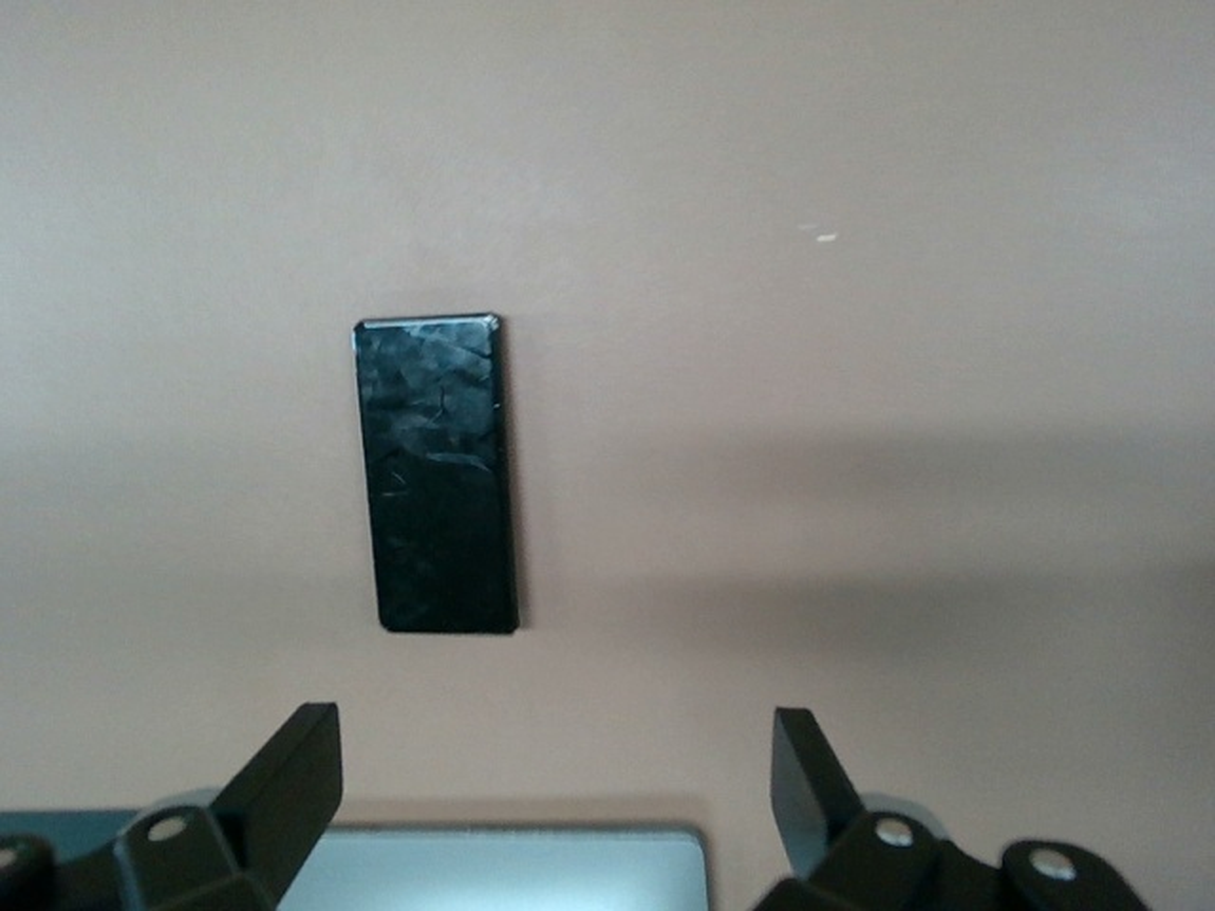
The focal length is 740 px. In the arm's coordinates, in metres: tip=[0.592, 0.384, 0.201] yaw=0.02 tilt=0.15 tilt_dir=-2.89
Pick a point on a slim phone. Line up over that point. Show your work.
Slim phone: pixel (431, 403)
Going straight down, the gripper lands at: (644, 519)
Error right in the image ≈ -0.102 m
Error up in the image ≈ 0.058 m
Image right, in the arm's axes = (cos(yaw), sin(yaw)) = (cos(0.02), sin(0.02)) = (1.000, 0.020)
Image up, in the arm's axes = (-sin(yaw), cos(yaw)) = (-0.020, 1.000)
Move = error right · image right + error up · image up = -0.102 · (1.000, 0.020) + 0.058 · (-0.020, 1.000) = (-0.103, 0.056) m
Goal = tip + move = (0.592, 0.384) + (-0.103, 0.056) = (0.489, 0.440) m
Distance to move = √((-0.103)² + 0.056²) = 0.117 m
Lined up already (within 0.02 m)? 0.117 ≥ 0.02, so no
